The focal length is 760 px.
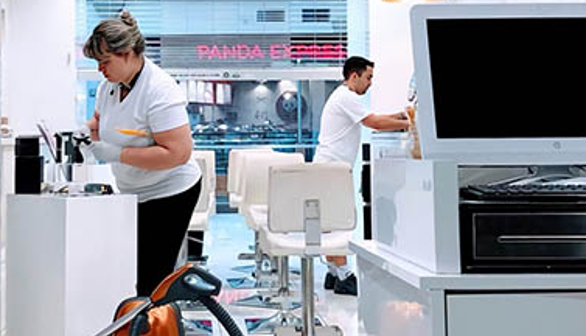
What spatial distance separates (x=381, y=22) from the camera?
804cm

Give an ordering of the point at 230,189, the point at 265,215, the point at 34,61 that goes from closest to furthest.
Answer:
the point at 265,215
the point at 230,189
the point at 34,61

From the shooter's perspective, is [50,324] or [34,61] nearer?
[50,324]

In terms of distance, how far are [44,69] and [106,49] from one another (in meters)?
5.31

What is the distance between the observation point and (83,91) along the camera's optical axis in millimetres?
8368

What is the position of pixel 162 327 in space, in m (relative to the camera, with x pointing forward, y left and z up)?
(2.45, 0.43, -0.53)

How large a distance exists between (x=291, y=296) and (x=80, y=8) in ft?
15.8

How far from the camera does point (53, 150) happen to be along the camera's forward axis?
3061mm

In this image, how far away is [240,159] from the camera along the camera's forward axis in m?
5.41

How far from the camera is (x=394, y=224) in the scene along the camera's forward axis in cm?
183

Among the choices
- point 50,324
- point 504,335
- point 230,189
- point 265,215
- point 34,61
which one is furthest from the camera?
point 34,61

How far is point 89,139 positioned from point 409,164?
67.2 inches

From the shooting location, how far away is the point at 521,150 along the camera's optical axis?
5.61 feet

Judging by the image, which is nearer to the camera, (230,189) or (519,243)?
(519,243)

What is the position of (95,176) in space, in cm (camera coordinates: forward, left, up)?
(415, 110, -5)

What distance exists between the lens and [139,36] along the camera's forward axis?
292 cm

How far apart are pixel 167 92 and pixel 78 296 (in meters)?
0.85

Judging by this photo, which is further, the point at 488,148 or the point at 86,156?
the point at 86,156

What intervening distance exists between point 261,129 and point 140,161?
6.50 meters

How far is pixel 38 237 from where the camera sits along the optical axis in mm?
2801

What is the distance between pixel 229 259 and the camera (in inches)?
288

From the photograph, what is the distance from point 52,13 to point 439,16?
268 inches

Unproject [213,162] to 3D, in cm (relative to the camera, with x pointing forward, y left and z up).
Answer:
(564, 59, 4)
